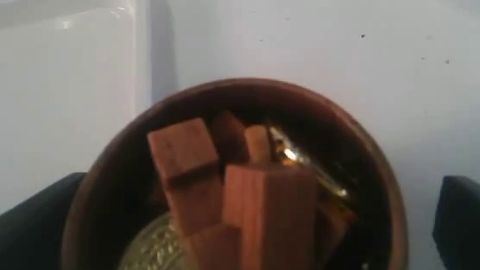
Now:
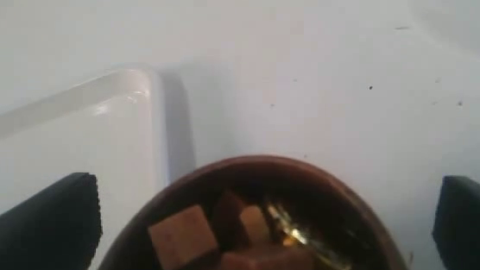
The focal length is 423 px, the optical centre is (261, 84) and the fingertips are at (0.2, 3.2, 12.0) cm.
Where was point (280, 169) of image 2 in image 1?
[284, 94]
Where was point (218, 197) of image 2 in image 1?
[215, 116]
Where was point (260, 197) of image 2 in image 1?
[260, 120]
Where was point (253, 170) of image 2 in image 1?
[255, 93]
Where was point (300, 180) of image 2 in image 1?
[302, 108]
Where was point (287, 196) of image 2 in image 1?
[287, 121]
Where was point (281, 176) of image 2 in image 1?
[283, 101]
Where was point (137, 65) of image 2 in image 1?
out of view
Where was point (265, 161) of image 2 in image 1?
[270, 85]
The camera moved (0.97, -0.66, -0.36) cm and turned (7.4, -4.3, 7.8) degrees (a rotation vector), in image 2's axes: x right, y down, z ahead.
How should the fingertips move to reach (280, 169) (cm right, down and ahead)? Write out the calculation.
Same point in image 1: (284, 94)
Lens distortion: small
Corrected for the turn = (284, 94) rotated by (-7.4, 4.3, -7.8) degrees = (321, 144)
Disparity in x = 321 − 280 = 41 px
Pixels from centre = 321 − 261 = 60 px
Depth = (focal length × move right − pixels from centre × move ahead) / disparity = (423 × 0.97 − 60 × (-0.36)) / 41 = (410.31 − (-21.6)) / 41 = 431.91 / 41 = 10.5 cm
Right of the camera = (x − centre x) × depth / focal length = (280 − 261) × 10.5 / 423 = 0.5 cm
Down from the camera = (y − centre y) × depth / focal length = (169 − 84) × 10.5 / 423 = 2.1 cm
Offset = (right, down, depth) − fingertips = (0.5, 2.1, 10.5) − (0.2, 3.2, 12.0) = (0.3, -1.1, -1.5) cm
Between the fingers? maybe
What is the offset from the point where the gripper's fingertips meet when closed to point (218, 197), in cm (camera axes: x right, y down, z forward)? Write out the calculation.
Same point in image 1: (215, 116)
Lens distortion: small
Corrected for the turn = (215, 116) rotated by (-7.4, 4.3, -7.8) degrees = (255, 175)
Disparity in x = 255 − 218 = 37 px
Pixels from centre = 255 − 261 = -6 px
Depth = (focal length × move right − pixels from centre × move ahead) / disparity = (423 × 0.97 − (-6) × (-0.36)) / 37 = (410.31 − 2.16) / 37 = 408.15 / 37 = 11.0 cm
Right of the camera = (x − centre x) × depth / focal length = (218 − 261) × 11.0 / 423 = -1.1 cm
Down from the camera = (y − centre y) × depth / focal length = (197 − 84) × 11.0 / 423 = 2.9 cm
Offset = (right, down, depth) − fingertips = (-1.1, 2.9, 11.0) − (0.2, 3.2, 12.0) = (-1.3, -0.3, -1.0) cm
Between the fingers? yes
